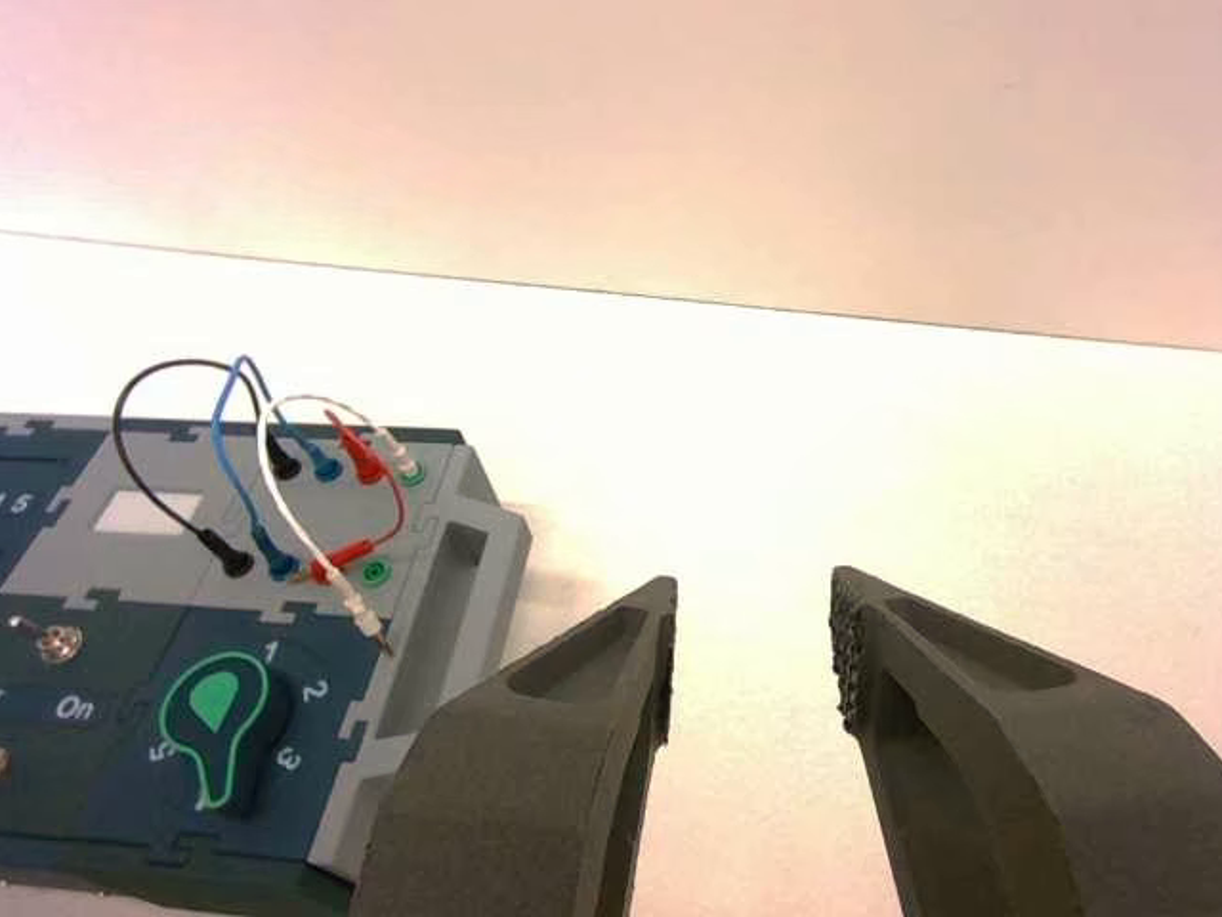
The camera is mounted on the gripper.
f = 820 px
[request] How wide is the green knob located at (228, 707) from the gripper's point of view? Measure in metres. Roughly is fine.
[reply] 0.05m
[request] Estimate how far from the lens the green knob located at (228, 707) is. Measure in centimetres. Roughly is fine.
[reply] 32cm
